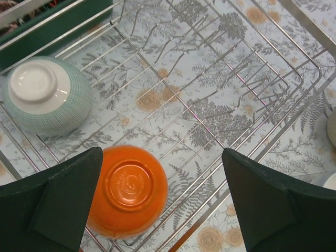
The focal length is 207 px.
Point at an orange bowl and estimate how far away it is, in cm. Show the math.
Position in the image: (128, 191)
Edge pixels: (120, 239), (141, 148)
Size in pixels = √((141 − 120)² + (239 − 148)²) = 93 px
Real size ≈ 10.5 cm
Distance from the camera = focal length × real size ÷ size in pixels = 207 × 10.5 ÷ 93 = 23.4 cm
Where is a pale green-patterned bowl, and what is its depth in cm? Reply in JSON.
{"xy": [44, 94], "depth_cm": 23.5}
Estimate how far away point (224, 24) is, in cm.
39.7
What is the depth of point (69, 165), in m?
0.106
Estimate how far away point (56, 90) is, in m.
0.244
